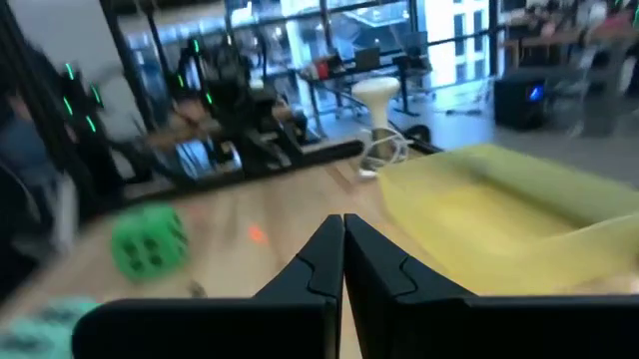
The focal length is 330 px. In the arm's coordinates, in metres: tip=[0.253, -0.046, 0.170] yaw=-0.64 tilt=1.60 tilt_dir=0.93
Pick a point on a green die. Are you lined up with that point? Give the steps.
Green die: pixel (150, 248)
Spot straight below the gripper: below the image
Gap right in the image ≈ -0.274 m
Gap up in the image ≈ 0.279 m
Image right, in the arm's axes = (cos(yaw), sin(yaw)) = (cos(-0.64), sin(-0.64)) = (0.802, -0.597)
Image up, in the arm's axes = (-sin(yaw), cos(yaw)) = (0.597, 0.802)
Move = gap right × image right + gap up × image up = -0.274 × (0.802, -0.597) + 0.279 × (0.597, 0.802) = (-0.053, 0.387) m
Target = tip + move = (0.253, -0.046) + (-0.053, 0.387) = (0.200, 0.341) m
Distance to move = √((-0.053)² + 0.387²) = 0.391 m
Lined up (within 0.02 m)? 0.391 ≥ 0.02, so no
